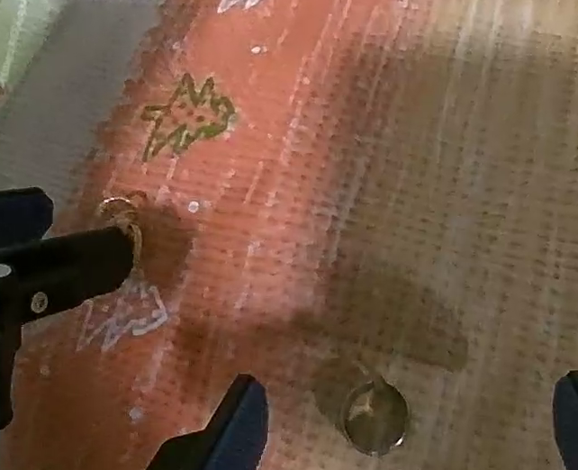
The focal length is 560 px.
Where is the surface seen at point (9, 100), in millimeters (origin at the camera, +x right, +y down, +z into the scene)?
(-140, -64, 241)

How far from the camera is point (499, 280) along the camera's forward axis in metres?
0.14

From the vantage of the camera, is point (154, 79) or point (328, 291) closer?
point (328, 291)

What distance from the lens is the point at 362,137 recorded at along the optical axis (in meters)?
0.17

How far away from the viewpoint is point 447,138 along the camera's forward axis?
6.42 inches

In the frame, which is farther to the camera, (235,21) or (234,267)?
(235,21)

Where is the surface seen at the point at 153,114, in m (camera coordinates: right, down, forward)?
(-0.053, -0.045, 0.204)

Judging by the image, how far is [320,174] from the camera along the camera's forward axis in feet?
0.56

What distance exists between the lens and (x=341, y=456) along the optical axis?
14.0 centimetres

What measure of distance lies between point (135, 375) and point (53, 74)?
0.15m

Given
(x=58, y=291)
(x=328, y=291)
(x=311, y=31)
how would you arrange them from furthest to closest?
1. (x=311, y=31)
2. (x=328, y=291)
3. (x=58, y=291)

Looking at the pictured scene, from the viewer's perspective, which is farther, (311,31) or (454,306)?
(311,31)

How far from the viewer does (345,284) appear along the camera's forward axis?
0.16 meters

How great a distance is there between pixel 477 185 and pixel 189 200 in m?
0.09

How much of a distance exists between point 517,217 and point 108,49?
0.607ft

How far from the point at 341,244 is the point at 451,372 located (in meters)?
0.05

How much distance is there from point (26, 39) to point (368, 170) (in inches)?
7.96

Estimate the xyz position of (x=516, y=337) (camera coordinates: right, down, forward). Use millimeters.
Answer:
(60, 27, 137)

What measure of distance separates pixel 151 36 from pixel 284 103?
80mm

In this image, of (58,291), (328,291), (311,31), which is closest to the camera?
(58,291)

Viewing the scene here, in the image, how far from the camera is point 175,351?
0.17 m

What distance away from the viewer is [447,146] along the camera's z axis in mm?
162

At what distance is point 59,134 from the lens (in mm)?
219
